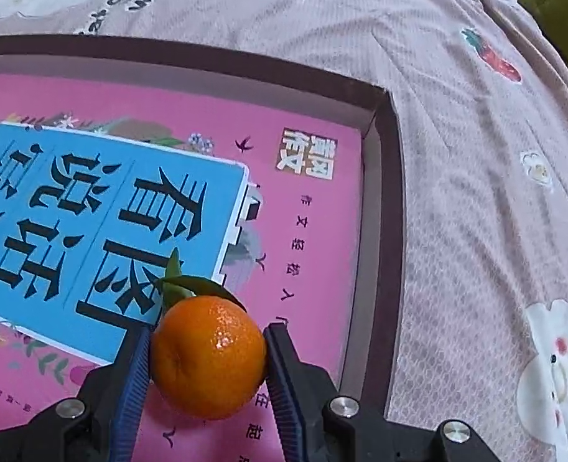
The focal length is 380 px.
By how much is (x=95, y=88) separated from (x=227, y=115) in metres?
0.089

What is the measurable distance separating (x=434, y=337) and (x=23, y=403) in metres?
0.179

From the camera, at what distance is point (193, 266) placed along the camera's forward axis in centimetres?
16.0

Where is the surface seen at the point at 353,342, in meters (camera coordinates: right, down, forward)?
(0.029, 0.045, 0.150)

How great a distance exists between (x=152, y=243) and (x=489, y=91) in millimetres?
295

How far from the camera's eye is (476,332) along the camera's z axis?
0.167 metres

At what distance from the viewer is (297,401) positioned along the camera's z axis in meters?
0.079

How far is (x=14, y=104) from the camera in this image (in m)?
0.196

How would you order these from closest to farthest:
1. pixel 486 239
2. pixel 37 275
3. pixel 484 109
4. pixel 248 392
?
pixel 248 392
pixel 37 275
pixel 486 239
pixel 484 109

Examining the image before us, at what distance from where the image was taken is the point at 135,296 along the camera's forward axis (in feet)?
0.486

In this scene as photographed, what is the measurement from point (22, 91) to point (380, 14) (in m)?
0.315

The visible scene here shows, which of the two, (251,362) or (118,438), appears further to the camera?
(251,362)

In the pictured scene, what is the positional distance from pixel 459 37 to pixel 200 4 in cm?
25.2

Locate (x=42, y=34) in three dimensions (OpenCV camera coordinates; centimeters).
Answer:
(-15.8, -13.9, 19.8)

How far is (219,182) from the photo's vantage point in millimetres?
186

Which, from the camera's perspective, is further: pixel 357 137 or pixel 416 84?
pixel 416 84

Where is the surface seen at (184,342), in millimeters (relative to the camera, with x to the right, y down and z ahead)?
(-26, 30, 98)

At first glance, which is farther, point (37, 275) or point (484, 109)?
point (484, 109)

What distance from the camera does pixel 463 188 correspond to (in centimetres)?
21.6

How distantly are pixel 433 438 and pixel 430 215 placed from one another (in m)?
0.148

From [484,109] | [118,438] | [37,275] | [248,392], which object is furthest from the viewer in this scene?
[484,109]

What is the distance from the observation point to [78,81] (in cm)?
21.2

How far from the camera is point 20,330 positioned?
0.421 feet
